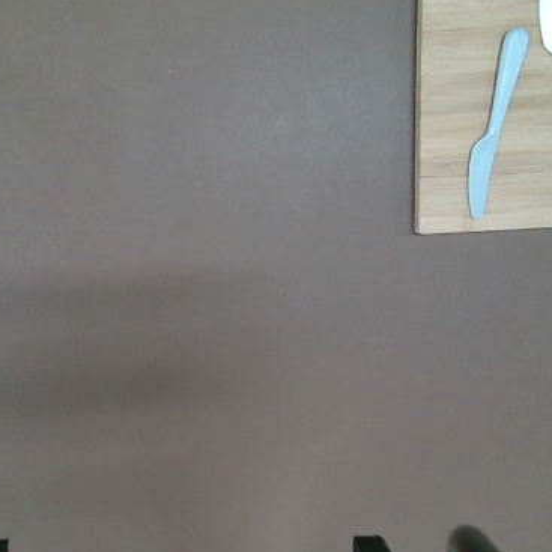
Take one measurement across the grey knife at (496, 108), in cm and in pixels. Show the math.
Real size ≈ 17.4 cm
Endpoints: (469, 214), (517, 27)
Apparent size = sqrt((517 - 469)^2 + (214 - 27)^2) = 193 px
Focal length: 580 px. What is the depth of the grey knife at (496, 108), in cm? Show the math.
Depth = focal length * real size / apparent size = 580 * 17.4 / 193 = 52.3 cm
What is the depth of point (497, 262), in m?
0.600
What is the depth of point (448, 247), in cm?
59.8
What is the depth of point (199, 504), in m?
0.680
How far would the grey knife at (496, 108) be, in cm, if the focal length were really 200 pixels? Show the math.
Depth = focal length * real size / apparent size = 200 * 17.4 / 193 = 18.0 cm
